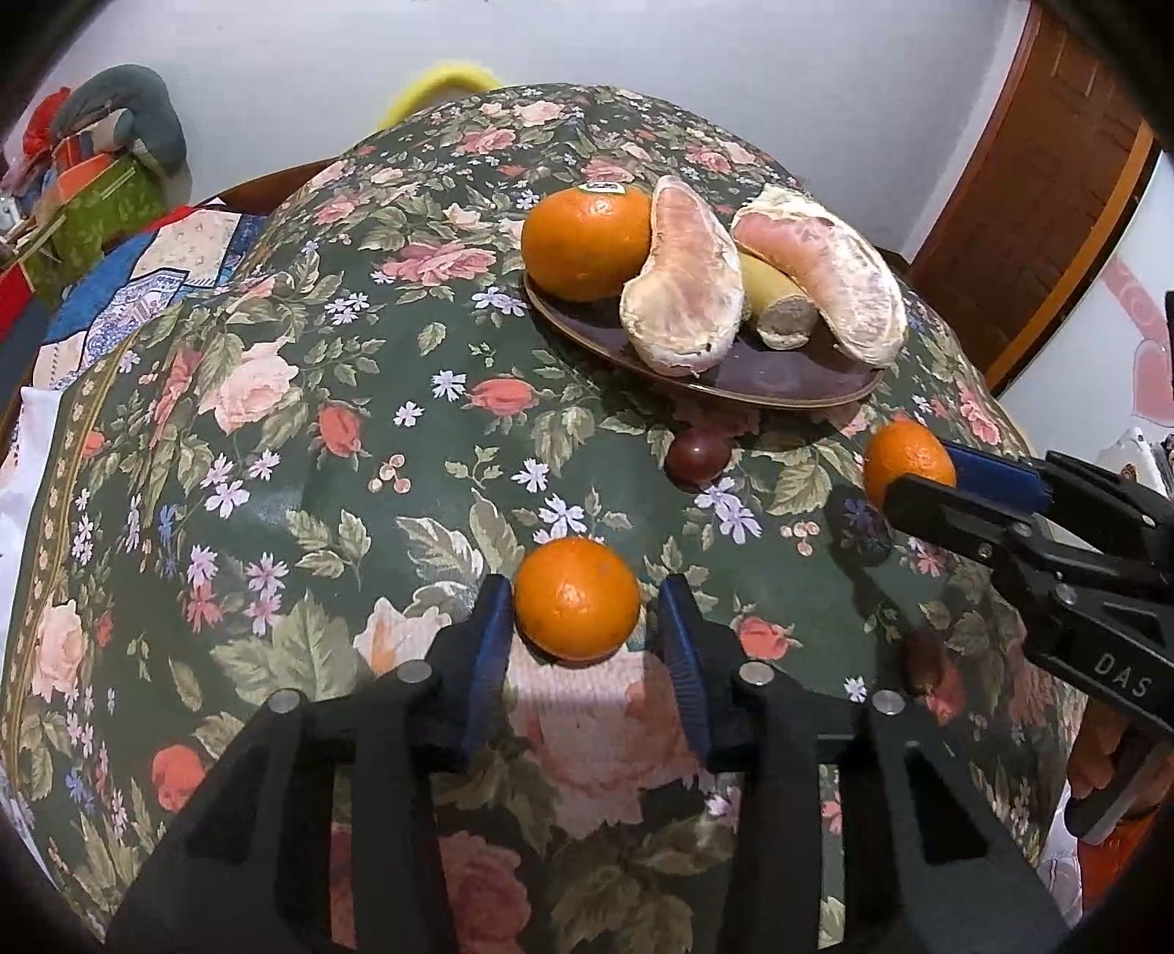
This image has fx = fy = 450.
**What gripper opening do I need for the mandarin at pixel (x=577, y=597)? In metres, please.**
0.032 m

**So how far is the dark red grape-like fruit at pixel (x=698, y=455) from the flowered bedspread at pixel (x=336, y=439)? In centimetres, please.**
12.7 cm

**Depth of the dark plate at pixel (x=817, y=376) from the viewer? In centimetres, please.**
19.2 cm

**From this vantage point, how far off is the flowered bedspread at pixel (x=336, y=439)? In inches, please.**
5.4 in

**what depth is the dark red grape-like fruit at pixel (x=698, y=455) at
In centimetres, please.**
15.4 cm

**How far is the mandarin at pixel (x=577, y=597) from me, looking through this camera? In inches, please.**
4.1 in

